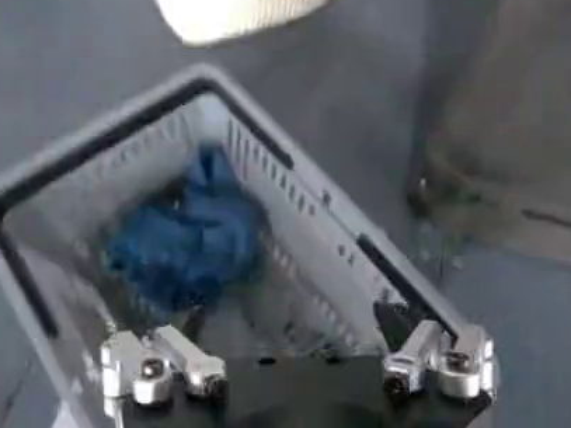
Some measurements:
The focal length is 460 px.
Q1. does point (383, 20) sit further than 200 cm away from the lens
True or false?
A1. False.

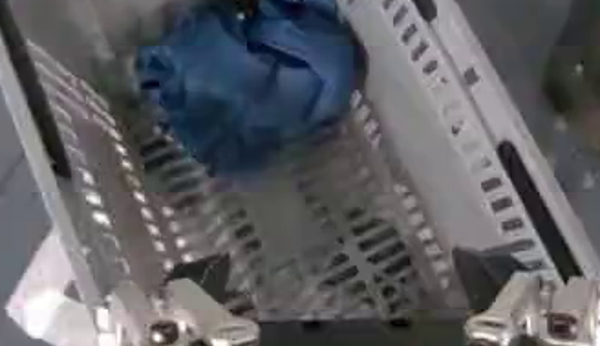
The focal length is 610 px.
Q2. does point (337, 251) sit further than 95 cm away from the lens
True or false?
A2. False.

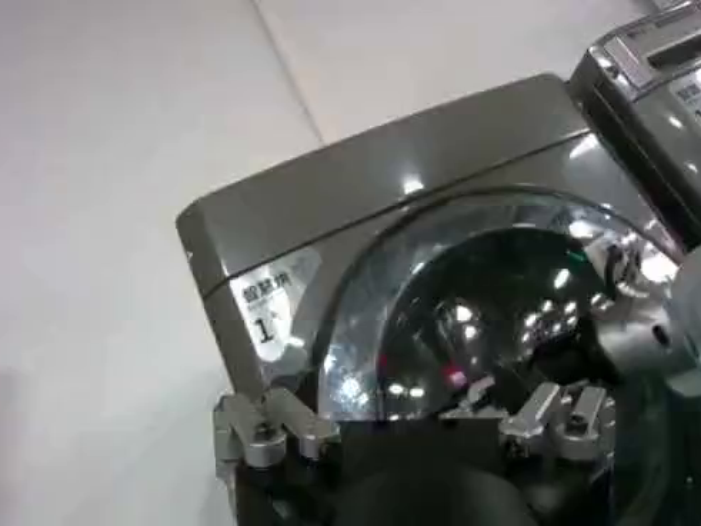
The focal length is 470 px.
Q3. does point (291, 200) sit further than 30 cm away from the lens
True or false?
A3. True.

